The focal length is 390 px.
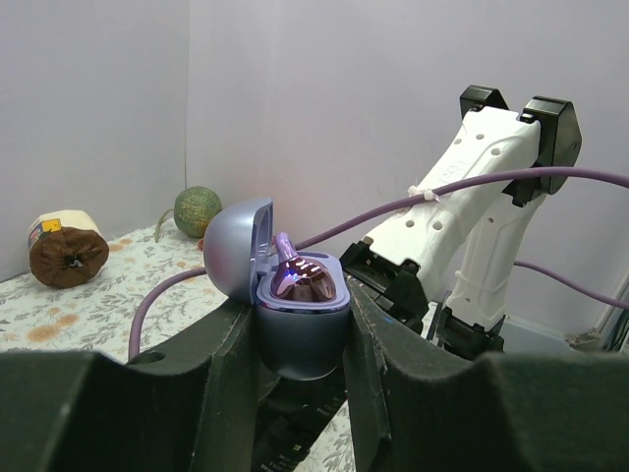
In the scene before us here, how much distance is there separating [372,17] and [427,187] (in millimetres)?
566

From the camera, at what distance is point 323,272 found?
0.353 ft

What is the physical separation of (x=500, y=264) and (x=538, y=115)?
19.1 cm

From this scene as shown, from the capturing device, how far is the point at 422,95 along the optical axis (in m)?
0.746

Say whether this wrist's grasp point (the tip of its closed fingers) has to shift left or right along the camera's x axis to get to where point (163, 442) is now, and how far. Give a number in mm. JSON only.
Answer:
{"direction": "left", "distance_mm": 19}

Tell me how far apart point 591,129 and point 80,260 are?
91.5 centimetres

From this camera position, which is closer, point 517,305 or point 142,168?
point 517,305

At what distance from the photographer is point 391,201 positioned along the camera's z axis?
84.0 cm

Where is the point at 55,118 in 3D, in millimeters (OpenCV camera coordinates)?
(-474, -229, 719)

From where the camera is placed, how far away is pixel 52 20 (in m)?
0.668

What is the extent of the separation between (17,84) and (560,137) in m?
0.802

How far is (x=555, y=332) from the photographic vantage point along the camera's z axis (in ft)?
2.560

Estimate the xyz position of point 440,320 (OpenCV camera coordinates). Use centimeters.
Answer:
(18.9, 11.3, 54.2)

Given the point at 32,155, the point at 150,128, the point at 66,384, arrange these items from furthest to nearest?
the point at 150,128 → the point at 32,155 → the point at 66,384

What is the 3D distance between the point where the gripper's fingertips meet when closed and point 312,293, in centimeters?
4.7

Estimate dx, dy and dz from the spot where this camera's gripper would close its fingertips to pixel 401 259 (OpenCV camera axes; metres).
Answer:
(0.073, -0.003, 0.145)

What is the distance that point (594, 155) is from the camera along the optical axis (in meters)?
0.655

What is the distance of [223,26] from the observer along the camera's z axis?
34.82 inches

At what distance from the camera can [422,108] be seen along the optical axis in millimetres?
753

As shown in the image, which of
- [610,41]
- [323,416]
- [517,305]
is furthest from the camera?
[517,305]

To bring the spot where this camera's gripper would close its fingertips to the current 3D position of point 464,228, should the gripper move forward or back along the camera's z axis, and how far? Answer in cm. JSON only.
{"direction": "forward", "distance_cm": 17.0}

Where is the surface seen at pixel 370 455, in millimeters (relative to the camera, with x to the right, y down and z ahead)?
(14, 47, 84)

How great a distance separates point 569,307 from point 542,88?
427 millimetres

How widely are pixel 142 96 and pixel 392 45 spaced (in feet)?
1.839

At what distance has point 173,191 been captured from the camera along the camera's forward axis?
3.460 feet

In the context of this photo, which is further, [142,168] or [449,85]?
[142,168]
